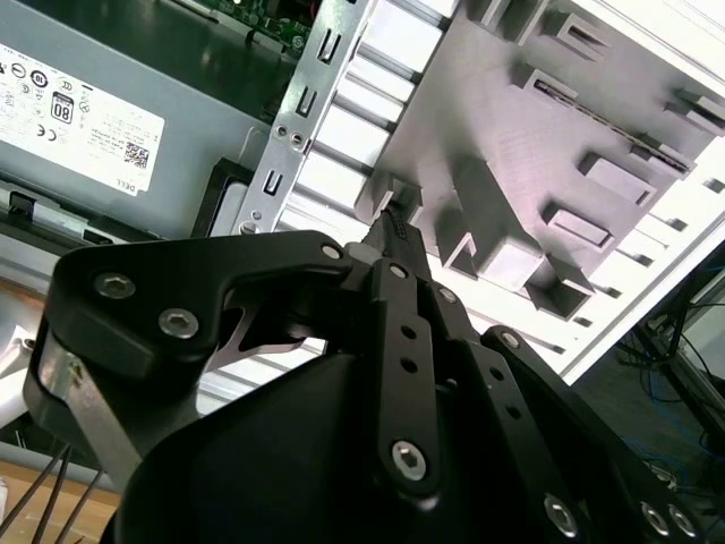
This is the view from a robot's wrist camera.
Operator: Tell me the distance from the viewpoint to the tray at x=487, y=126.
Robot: Approx. 33.7 centimeters
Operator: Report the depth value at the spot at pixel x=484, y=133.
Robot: Approx. 34.0 centimeters
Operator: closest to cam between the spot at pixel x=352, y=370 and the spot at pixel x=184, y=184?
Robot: The spot at pixel x=352, y=370
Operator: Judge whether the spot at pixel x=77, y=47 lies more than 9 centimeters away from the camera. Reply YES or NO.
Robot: YES
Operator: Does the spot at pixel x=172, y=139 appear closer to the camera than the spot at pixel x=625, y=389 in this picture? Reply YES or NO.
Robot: YES
